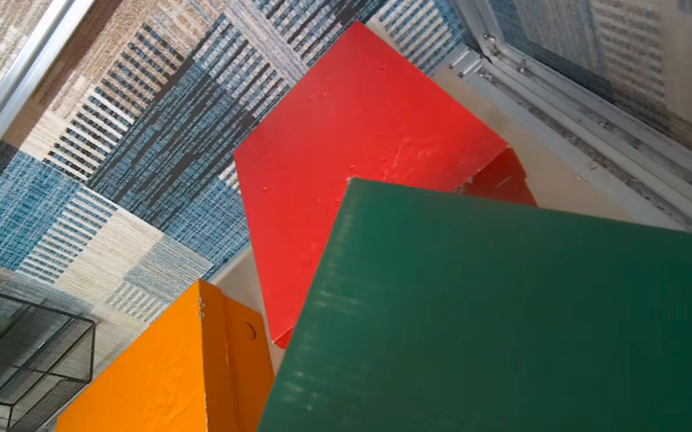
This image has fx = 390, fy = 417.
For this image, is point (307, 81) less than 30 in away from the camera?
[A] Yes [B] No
[A]
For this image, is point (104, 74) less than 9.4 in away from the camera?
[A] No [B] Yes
[A]
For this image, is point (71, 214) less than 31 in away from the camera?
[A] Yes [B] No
[A]
